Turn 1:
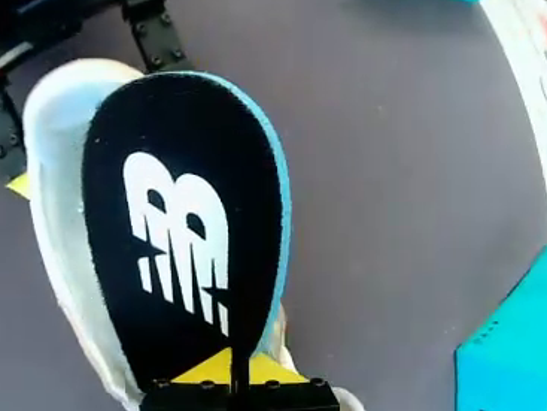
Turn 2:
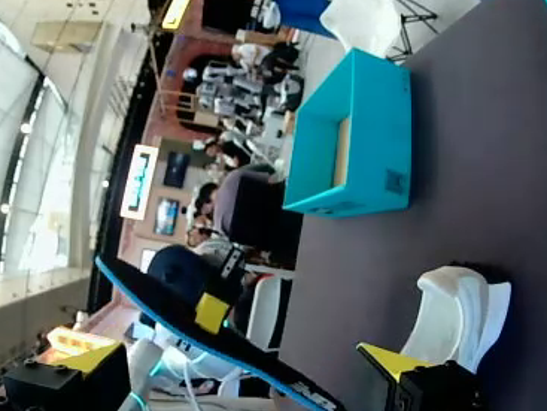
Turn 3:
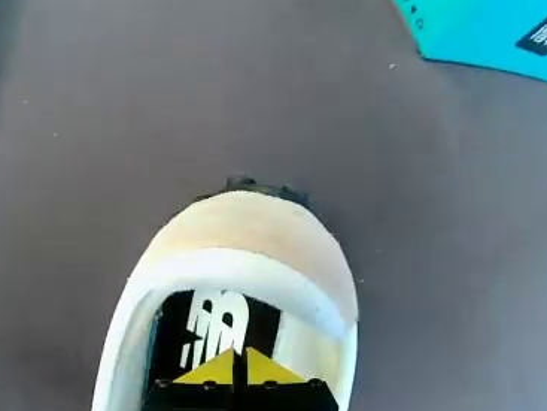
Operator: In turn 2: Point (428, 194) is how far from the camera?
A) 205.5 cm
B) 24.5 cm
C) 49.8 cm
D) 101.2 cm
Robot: C
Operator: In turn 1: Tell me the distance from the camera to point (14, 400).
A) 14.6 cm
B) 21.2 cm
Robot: A
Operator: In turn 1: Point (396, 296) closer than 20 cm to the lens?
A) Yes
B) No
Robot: B
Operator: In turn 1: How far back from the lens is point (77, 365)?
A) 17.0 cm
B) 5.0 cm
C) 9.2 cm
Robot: A
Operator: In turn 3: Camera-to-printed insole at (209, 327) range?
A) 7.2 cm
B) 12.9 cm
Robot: B
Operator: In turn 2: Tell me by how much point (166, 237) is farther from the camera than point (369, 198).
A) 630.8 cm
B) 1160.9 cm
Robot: A
